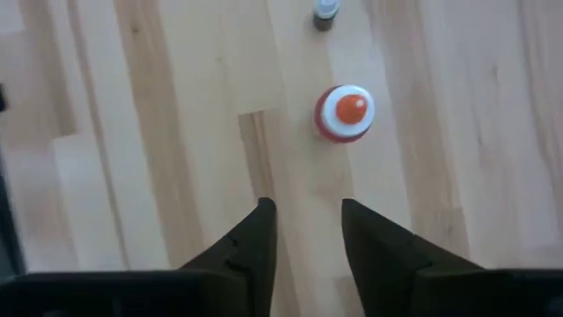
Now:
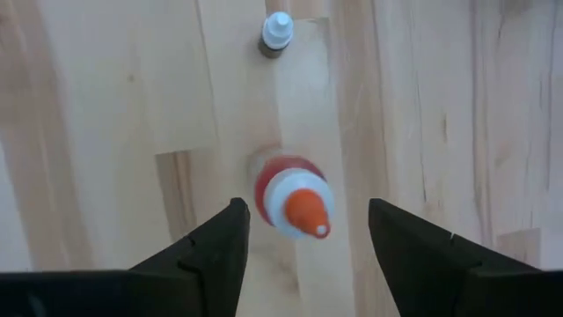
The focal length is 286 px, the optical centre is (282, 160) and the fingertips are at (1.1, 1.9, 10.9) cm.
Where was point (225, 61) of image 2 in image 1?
[287, 37]
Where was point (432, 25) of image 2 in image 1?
out of view
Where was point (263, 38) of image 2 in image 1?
[315, 10]
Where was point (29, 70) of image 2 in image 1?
[153, 63]
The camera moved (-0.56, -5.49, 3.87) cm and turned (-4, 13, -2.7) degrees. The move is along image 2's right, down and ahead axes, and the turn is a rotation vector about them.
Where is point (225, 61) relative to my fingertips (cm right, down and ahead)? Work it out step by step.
Match in image 1: (287, 37)
Lens distortion: small
With the camera's turn undone = (287, 37) rotated by (4, -13, 2.7) degrees = (227, 9)
Parallax in y = 9 - 61 = -52 px
Pixels from centre = 9 - 160 = -151 px
Depth = (focal length * move down - pixels from centre * move ahead) / parallax = (286 * (-5.49) - (-151) * 3.87) / (-52) = (-1570.14 - (-584.37)) / (-52) = -985.77 / (-52) = 19.0 cm
Right of the camera = (x - centre x) * depth / focal length = (225 - 282) * 19.0 / 286 = -3.8 cm
Down from the camera = (y - centre y) * depth / focal length = (61 - 160) * 19.0 / 286 = -6.6 cm
From the fingertips = (right, down, depth) - fingertips = (-3.8, -6.6, 19.0) - (1.1, 1.9, 10.9) = (-4.9, -8.5, 8.1) cm
If I closed now, would that point be between the fingertips? no
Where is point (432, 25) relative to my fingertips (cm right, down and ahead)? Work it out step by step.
Match in image 1: out of view, so can't triangulate
Estimated depth ≈ 21.2 cm
Right of the camera = (x - centre x) * depth / focal length = (432 - 282) * 21.2 / 286 = 11.1 cm
Down from the camera = (y - centre y) * depth / focal length = (25 - 160) * 21.2 / 286 = -10.0 cm
From the fingertips = (right, down, depth) - fingertips = (11.1, -10.0, 21.2) - (1.1, 1.9, 10.9) = (10.0, -11.9, 10.3) cm
If I closed now, would that point be between the fingertips? no
